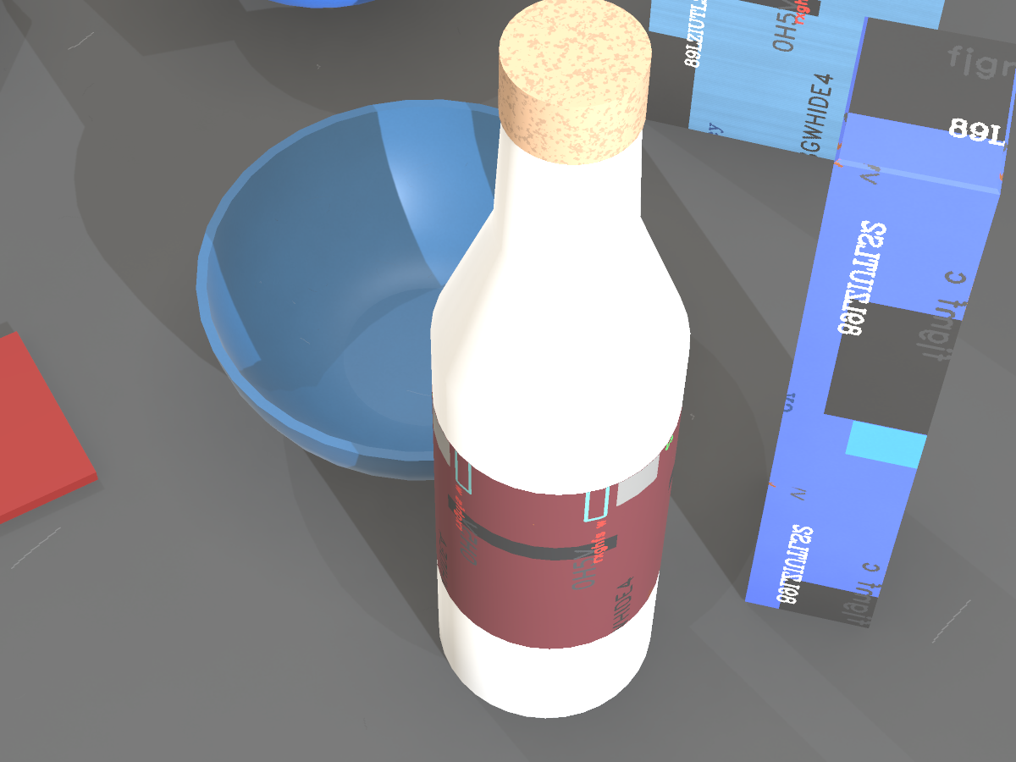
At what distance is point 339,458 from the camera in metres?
0.605

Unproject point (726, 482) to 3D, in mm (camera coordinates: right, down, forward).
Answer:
(64, 30, 648)

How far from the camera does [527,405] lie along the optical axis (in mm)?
486

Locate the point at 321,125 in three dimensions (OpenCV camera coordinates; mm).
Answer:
(-56, -77, 664)

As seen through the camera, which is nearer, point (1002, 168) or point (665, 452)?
point (1002, 168)

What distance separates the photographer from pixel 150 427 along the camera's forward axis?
656mm

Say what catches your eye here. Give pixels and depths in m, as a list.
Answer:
- box [882, 310]: 0.504 m

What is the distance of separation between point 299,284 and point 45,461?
0.308 feet

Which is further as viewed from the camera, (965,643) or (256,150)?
(256,150)

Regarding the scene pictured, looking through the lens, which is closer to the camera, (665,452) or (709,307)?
(665,452)

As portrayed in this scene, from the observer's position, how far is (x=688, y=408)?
0.663 meters

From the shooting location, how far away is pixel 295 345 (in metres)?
0.664

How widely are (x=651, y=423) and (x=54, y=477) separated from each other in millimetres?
218

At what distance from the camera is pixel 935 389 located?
523mm

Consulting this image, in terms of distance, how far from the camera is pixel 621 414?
0.490m

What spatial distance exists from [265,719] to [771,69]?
0.260m

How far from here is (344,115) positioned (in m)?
0.667

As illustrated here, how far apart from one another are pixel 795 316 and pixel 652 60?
0.096m
